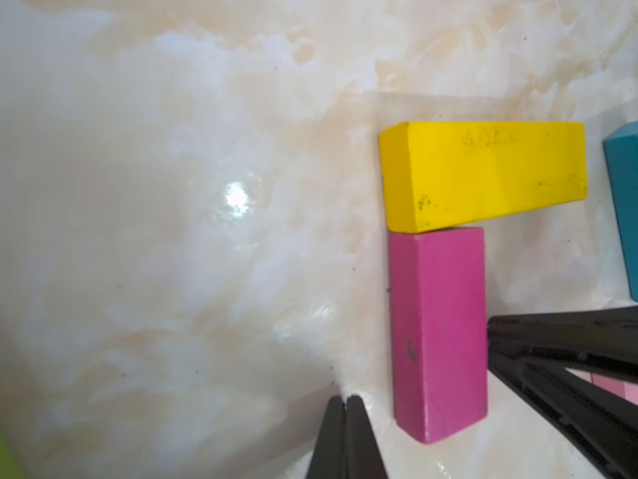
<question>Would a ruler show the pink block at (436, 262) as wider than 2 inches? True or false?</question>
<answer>False</answer>
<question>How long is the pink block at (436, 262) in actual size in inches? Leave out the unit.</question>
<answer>2.3</answer>
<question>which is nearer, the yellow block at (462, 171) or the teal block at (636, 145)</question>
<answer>yellow block</answer>
